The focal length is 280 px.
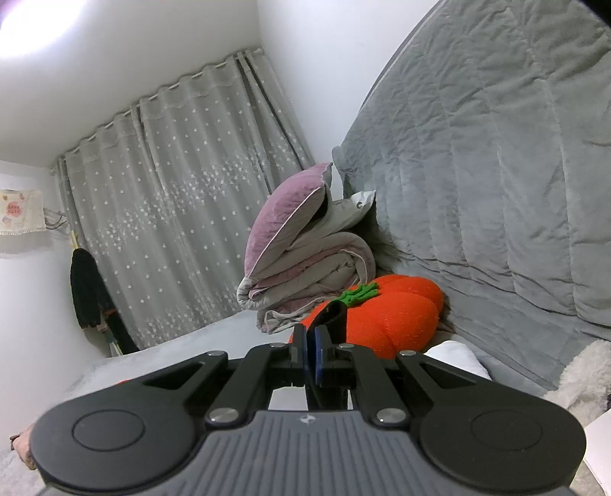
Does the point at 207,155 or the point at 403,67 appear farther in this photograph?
the point at 207,155

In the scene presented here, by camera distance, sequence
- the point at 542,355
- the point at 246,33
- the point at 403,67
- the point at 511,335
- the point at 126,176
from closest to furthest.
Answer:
1. the point at 542,355
2. the point at 511,335
3. the point at 403,67
4. the point at 246,33
5. the point at 126,176

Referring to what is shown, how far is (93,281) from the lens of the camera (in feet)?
7.323

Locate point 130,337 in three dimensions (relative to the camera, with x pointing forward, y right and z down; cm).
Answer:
(247.4, -182.2, 76.0)

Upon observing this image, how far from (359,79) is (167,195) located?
2.047 m

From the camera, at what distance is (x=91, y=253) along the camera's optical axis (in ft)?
7.777

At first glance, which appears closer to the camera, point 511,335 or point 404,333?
point 511,335

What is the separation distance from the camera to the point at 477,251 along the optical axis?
0.480 m

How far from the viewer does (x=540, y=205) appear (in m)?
0.291

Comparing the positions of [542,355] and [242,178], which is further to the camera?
[242,178]

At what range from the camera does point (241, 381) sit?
73mm

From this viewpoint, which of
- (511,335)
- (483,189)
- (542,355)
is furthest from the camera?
(483,189)

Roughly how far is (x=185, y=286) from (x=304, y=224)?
1.923 metres

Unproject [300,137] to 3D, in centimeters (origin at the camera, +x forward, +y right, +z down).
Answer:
(244.8, -5.4, -117.5)

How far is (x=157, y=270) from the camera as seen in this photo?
2.462 meters

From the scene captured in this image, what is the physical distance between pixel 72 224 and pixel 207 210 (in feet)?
5.481

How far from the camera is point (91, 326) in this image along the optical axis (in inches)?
86.86

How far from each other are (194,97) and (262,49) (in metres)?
0.847

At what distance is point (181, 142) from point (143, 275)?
52.60 inches

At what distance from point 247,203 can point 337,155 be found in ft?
3.967

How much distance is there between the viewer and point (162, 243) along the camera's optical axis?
2.444 meters

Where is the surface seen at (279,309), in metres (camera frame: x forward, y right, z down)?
(1.058, -0.101, 0.169)

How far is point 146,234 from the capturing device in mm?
2422
